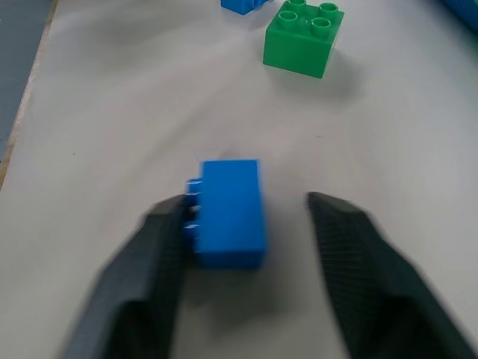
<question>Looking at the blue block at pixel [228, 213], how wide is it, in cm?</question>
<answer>2.0 centimetres</answer>
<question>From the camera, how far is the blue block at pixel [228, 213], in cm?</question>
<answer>8.8 centimetres</answer>
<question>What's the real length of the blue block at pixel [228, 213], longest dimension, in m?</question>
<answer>0.036 metres</answer>
